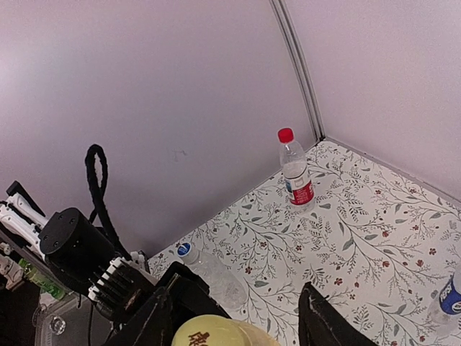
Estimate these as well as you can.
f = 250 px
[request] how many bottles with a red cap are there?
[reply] just one
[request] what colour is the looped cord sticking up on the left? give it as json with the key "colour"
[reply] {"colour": "black"}
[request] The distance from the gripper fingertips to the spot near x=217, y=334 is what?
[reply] 2.0 cm.
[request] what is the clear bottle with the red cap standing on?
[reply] a surface with a leafy floral pattern
